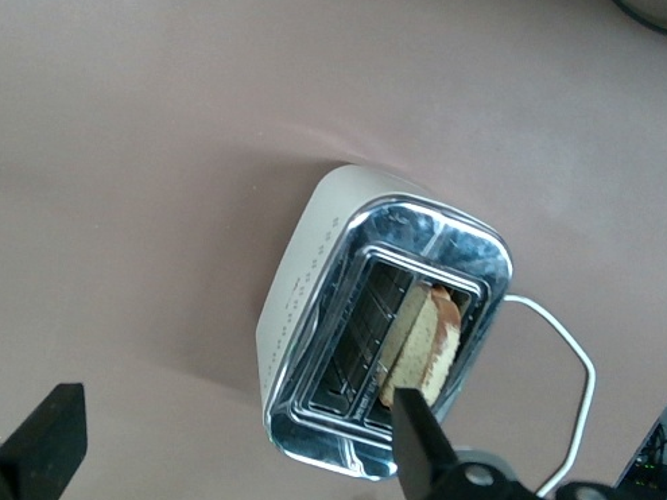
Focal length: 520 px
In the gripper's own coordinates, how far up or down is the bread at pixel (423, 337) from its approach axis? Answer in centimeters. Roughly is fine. 7 centimeters down
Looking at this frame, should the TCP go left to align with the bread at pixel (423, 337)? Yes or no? No
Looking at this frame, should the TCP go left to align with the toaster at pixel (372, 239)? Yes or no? No
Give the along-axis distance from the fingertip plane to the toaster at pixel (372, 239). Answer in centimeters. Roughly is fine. About 24 centimeters
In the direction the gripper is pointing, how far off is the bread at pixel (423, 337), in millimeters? About 229 millimeters
